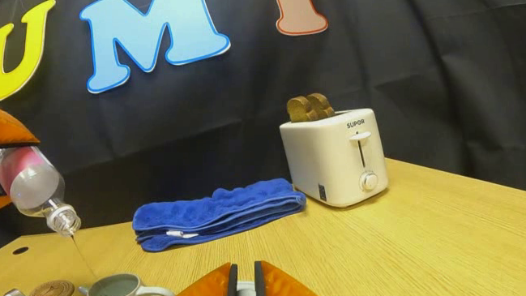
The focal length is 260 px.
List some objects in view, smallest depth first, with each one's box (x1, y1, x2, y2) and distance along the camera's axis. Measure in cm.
white toaster: [280, 108, 388, 207]; 39.9 cm
blue towel: [133, 178, 306, 251]; 45.3 cm

